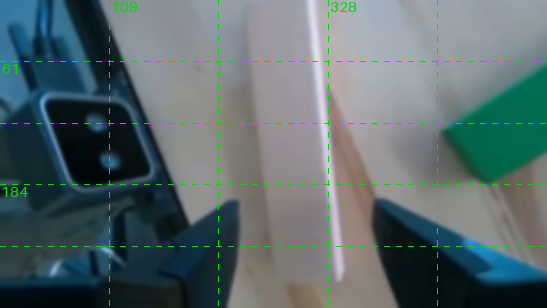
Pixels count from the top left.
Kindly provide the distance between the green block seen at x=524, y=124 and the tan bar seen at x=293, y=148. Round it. 8 centimeters.
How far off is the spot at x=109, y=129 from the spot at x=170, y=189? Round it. 4 centimeters.
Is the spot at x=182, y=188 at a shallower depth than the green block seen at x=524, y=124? No.
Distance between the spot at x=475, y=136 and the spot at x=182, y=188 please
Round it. 13 centimeters.
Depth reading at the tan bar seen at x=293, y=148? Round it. 13 centimeters.
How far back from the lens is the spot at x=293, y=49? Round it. 13 centimeters.
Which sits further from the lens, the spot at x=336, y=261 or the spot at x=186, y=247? The spot at x=336, y=261.
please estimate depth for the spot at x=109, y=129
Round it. 14 centimeters.
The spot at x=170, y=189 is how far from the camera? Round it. 16 centimeters.
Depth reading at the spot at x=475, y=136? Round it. 11 centimeters.
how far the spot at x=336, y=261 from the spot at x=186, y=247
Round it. 8 centimeters.
